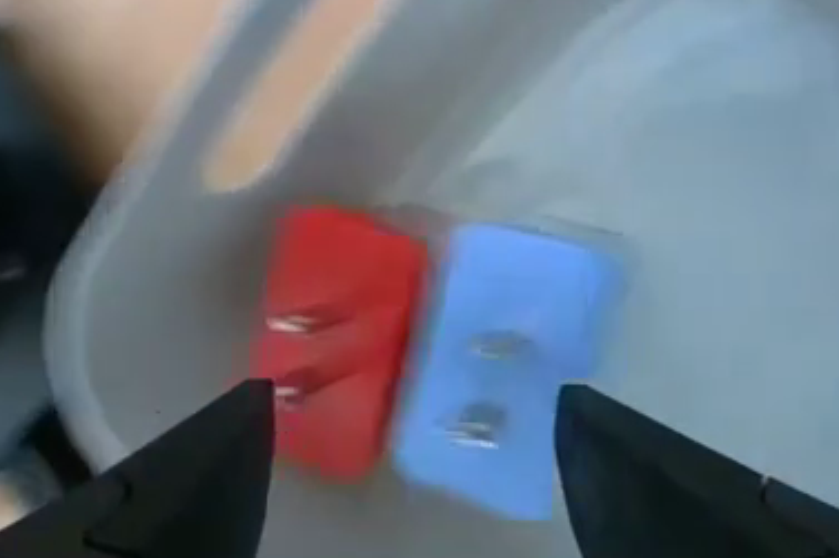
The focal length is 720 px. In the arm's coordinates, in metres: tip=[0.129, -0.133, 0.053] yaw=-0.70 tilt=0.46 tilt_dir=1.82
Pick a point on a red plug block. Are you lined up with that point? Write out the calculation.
Red plug block: at (346, 265)
Where the gripper would land: (496, 342)
Offset right in the picture ≈ -0.019 m
Offset up in the picture ≈ 0.022 m
Picture right, in the arm's axes = (cos(yaw), sin(yaw)) = (cos(-0.70), sin(-0.70)) = (0.765, -0.644)
Picture up, in the arm's axes = (-sin(yaw), cos(yaw)) = (0.644, 0.765)
Move = offset right * picture right + offset up * picture up = -0.019 * (0.765, -0.644) + 0.022 * (0.644, 0.765) = (0.000, 0.029) m
Goal = tip + move = (0.129, -0.133) + (0.000, 0.029) = (0.129, -0.104) m
Length of the move = sqrt(0.000^2 + 0.029^2) = 0.029 m
Lined up (within 0.02 m)? 0.029 >= 0.02, so no
